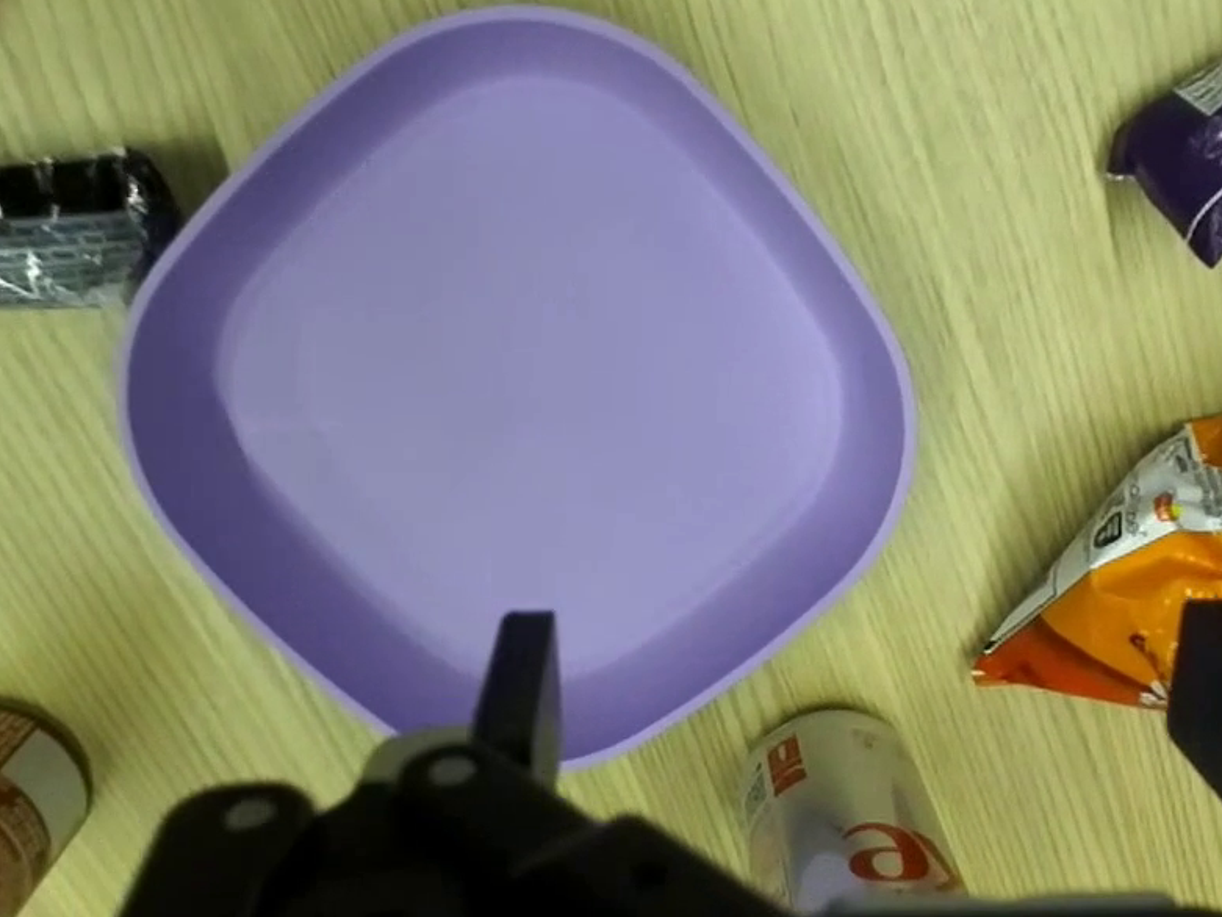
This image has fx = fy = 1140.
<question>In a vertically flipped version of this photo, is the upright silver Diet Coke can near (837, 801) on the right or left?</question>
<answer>right</answer>
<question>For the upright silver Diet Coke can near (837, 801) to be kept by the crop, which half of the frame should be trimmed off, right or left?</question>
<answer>left</answer>
